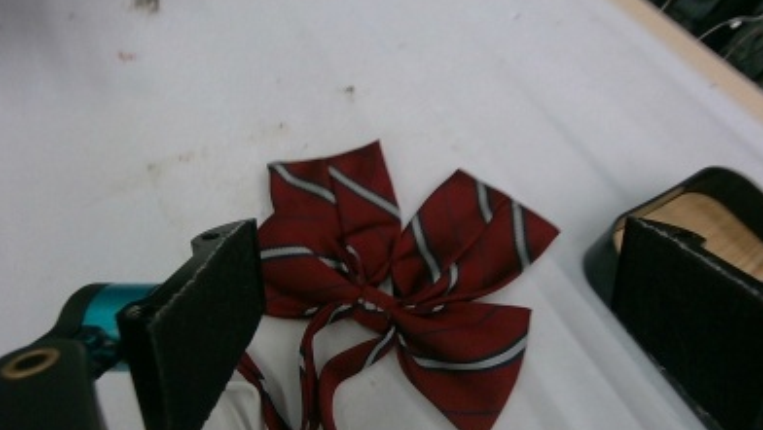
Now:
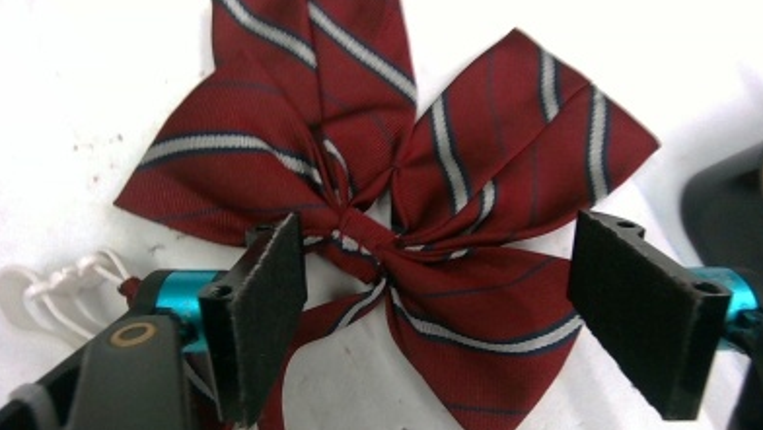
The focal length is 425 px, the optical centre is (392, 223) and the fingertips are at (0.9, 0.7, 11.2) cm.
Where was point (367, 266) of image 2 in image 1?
[381, 320]
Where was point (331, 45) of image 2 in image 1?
[344, 189]
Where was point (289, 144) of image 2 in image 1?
[324, 250]
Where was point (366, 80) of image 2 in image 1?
[368, 208]
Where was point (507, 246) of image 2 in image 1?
[471, 301]
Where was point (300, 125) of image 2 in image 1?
[330, 238]
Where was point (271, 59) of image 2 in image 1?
[308, 201]
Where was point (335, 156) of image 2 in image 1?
[354, 255]
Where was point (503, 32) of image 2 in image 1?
[451, 171]
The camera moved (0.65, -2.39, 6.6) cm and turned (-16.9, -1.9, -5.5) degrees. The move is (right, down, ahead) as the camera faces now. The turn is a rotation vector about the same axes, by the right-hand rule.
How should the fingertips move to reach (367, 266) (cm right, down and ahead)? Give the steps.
In image 1: (381, 320)
Lens distortion: small
With the camera's turn undone = (381, 320) rotated by (16.9, 1.9, 5.5) degrees = (392, 192)
Parallax in y = 192 - 266 = -74 px
Pixels from centre = 192 - 223 = -31 px
Depth = (focal length * move down - pixels from centre * move ahead) / parallax = (425 * (-2.39) - (-31) * 6.6) / (-74) = (-1015.75 - (-204.6)) / (-74) = -811.15 / (-74) = 11.0 cm
Right of the camera = (x - centre x) * depth / focal length = (367 - 392) * 11.0 / 425 = -0.6 cm
Down from the camera = (y - centre y) * depth / focal length = (266 - 223) * 11.0 / 425 = 1.1 cm
Offset = (right, down, depth) - fingertips = (-0.6, 1.1, 11.0) - (0.9, 0.7, 11.2) = (-1.5, 0.4, -0.2) cm
Between the fingers? yes
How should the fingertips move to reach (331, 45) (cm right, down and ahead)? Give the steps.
In image 1: (344, 189)
Lens distortion: small
With the camera's turn undone = (344, 189) rotated by (16.9, 1.9, 5.5) degrees = (365, 52)
Parallax in x = 365 - 331 = 34 px
Pixels from centre = 365 - 392 = -27 px
Depth = (focal length * move right - pixels from centre * move ahead) / parallax = (425 * 0.65 - (-27) * 6.6) / 34 = (276.25 - (-178.2)) / 34 = 454.45 / 34 = 13.4 cm
Right of the camera = (x - centre x) * depth / focal length = (331 - 392) * 13.4 / 425 = -1.9 cm
Down from the camera = (y - centre y) * depth / focal length = (45 - 223) * 13.4 / 425 = -5.6 cm
Offset = (right, down, depth) - fingertips = (-1.9, -5.6, 13.4) - (0.9, 0.7, 11.2) = (-2.8, -6.3, 2.2) cm
Between the fingers? no
